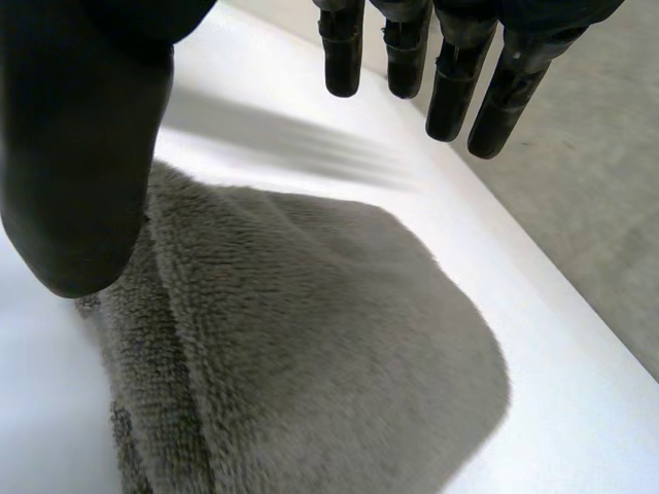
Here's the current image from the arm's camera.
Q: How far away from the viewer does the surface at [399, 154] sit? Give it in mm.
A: ~607 millimetres.
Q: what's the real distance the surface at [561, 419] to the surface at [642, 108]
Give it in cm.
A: ~50.0 centimetres.
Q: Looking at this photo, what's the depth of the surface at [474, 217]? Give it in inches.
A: ~23.9 inches.
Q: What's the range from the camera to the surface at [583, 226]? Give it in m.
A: ~0.651 metres.
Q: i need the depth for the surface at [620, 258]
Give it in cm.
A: ~61.4 centimetres.
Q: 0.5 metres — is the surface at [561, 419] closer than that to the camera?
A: Yes.
